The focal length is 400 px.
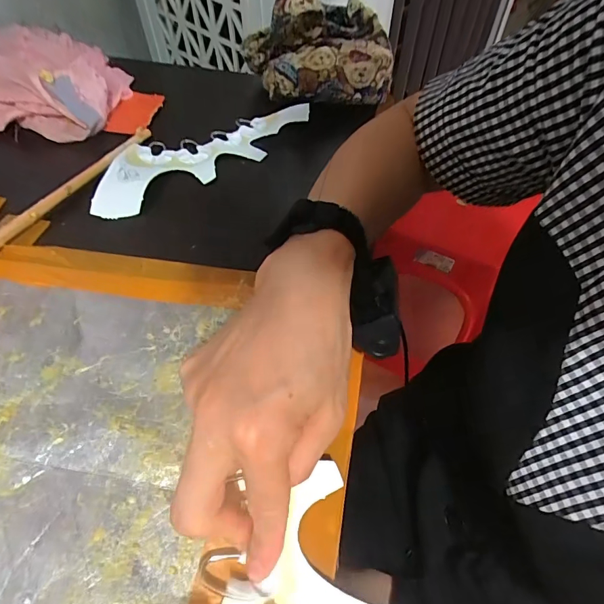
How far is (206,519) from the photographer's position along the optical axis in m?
0.179

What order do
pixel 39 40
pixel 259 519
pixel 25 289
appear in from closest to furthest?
1. pixel 259 519
2. pixel 25 289
3. pixel 39 40

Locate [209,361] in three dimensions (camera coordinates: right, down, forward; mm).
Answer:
(-45, 29, 201)

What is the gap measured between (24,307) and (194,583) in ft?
0.738

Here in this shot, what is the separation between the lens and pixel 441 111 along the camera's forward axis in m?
0.281

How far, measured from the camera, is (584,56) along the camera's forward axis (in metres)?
0.198

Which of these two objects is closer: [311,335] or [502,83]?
[311,335]

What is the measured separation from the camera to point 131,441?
247mm

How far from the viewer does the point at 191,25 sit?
0.639 meters

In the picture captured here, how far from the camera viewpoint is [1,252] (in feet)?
1.098

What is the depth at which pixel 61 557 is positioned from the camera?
21.2 centimetres

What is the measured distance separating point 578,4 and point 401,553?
1.334ft

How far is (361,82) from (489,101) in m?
0.225

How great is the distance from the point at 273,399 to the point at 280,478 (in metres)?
0.036

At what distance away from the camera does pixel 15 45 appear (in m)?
0.451

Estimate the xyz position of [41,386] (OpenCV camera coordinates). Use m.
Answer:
(-0.168, 0.055, 0.269)

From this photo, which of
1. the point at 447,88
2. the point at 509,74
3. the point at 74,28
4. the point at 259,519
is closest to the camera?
the point at 259,519

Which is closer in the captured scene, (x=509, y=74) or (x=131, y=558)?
(x=131, y=558)

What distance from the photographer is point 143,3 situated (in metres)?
0.720

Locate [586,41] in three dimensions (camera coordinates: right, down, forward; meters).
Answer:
(0.144, -0.132, 0.197)

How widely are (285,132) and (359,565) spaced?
41.9 cm

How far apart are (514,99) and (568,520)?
239 mm

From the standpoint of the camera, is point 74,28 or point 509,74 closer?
point 509,74
